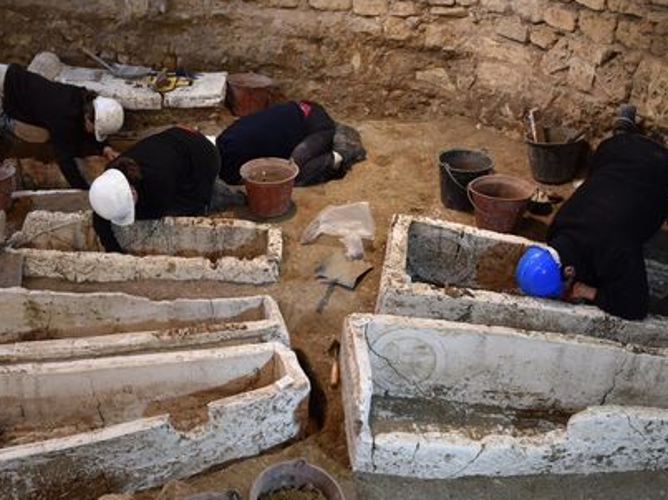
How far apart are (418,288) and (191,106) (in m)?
3.49

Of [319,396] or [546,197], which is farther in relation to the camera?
[546,197]

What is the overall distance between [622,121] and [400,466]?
3.28 metres

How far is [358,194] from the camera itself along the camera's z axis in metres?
6.55

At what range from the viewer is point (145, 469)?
388 centimetres

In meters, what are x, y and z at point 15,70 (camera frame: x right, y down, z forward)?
(-2.58, -1.46, 6.27)

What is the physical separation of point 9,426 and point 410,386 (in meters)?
2.24

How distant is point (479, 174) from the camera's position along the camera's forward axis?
20.9 feet

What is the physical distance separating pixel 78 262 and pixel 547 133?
4.00 metres

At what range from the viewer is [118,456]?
3786 mm

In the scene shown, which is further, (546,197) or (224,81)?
(224,81)

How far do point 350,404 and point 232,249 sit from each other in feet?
6.16

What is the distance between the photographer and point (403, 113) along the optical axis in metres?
7.91

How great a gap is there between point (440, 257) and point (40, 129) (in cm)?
349

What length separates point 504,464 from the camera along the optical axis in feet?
13.6

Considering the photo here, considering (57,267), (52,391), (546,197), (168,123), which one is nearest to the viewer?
(52,391)

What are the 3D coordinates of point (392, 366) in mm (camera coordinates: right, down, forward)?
(319, 658, 4547)

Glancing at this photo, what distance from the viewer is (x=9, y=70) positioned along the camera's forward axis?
6.28 metres

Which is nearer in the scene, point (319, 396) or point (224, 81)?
point (319, 396)

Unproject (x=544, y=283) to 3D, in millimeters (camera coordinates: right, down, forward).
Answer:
(1214, 200, 4830)

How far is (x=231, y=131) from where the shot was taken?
6490mm

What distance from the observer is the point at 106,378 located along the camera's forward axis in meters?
4.11

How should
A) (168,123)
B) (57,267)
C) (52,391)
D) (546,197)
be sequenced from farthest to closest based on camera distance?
(168,123) > (546,197) > (57,267) > (52,391)
